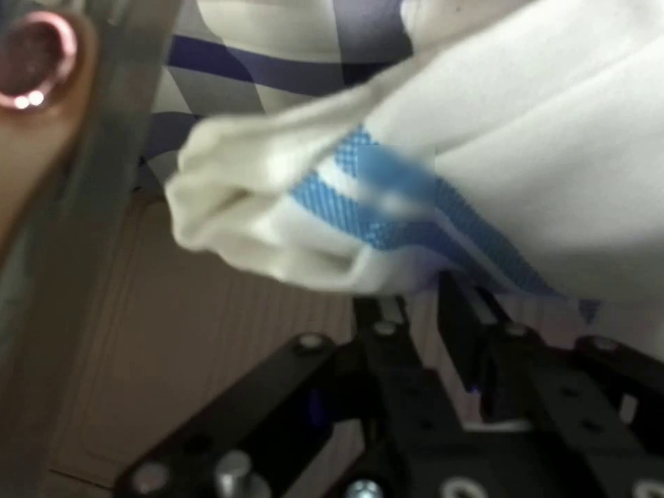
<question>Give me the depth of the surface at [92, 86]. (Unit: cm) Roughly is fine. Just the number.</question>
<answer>8</answer>
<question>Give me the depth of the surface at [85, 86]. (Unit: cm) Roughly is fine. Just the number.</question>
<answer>7</answer>
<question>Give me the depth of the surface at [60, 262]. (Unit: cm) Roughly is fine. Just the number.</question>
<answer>7</answer>
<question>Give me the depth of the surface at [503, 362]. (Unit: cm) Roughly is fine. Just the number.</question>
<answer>12</answer>
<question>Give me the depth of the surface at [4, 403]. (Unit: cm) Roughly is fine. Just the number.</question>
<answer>7</answer>
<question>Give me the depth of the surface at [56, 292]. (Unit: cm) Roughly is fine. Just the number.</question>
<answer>8</answer>
